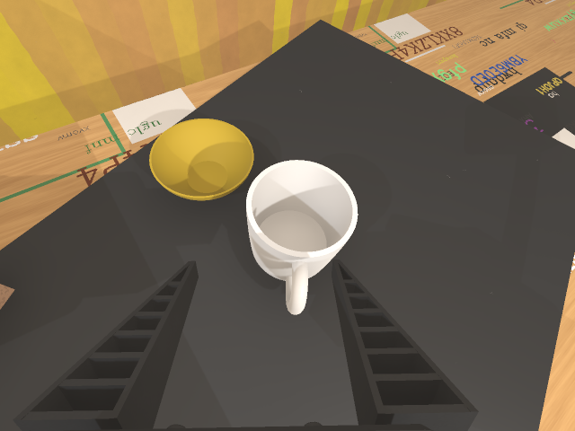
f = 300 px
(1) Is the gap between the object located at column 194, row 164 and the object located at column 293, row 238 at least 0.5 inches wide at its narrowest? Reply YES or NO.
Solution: YES.
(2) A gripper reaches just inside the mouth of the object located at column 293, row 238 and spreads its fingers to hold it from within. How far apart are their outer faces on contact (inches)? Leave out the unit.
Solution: 2.6
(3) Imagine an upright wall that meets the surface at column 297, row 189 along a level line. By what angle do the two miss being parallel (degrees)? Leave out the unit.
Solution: 3
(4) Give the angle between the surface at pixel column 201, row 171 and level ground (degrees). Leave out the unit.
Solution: 0
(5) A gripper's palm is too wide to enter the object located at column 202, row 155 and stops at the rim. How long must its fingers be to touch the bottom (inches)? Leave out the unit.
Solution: 1.2
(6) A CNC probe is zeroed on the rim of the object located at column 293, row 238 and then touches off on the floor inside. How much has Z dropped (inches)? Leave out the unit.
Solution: 2.4
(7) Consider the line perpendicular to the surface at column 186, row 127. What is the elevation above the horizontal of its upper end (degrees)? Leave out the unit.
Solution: 21
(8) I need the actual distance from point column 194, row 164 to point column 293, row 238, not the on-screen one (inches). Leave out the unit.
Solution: 4.5
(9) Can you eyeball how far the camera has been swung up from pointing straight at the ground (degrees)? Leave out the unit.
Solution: 29
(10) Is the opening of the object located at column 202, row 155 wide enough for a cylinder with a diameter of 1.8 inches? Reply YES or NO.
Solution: YES.
